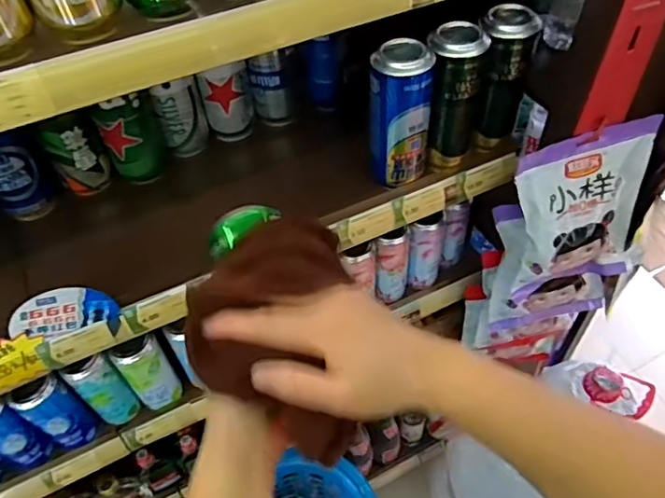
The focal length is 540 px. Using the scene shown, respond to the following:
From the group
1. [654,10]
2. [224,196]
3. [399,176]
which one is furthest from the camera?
[224,196]

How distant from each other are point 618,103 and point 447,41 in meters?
0.200

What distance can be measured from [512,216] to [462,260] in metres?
0.232

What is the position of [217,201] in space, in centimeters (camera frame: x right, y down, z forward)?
(-16.4, -6.7, 77.5)

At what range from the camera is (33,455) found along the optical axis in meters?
0.694

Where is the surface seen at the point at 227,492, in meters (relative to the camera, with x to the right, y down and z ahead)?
(-0.068, 0.159, 0.354)

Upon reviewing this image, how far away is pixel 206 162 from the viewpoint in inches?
29.50

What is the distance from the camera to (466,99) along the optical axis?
588mm

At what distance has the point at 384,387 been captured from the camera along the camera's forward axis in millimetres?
348

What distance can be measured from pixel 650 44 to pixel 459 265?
17.59 inches

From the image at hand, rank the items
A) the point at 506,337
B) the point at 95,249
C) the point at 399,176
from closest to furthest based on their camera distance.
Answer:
the point at 399,176 < the point at 95,249 < the point at 506,337

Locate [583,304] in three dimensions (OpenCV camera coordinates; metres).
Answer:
(0.379, 0.084, 0.822)

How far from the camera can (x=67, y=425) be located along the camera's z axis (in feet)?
2.256

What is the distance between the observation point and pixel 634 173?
659 millimetres

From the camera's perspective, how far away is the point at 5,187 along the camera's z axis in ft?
1.984

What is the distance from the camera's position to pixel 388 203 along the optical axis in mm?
646

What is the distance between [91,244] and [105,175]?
9.2 centimetres

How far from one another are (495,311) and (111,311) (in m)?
0.532

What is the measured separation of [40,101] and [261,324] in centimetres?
25.1

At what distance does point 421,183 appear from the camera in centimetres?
66.9

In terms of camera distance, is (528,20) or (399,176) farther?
(399,176)

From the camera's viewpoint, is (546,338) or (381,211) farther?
(546,338)

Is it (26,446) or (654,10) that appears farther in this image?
(26,446)
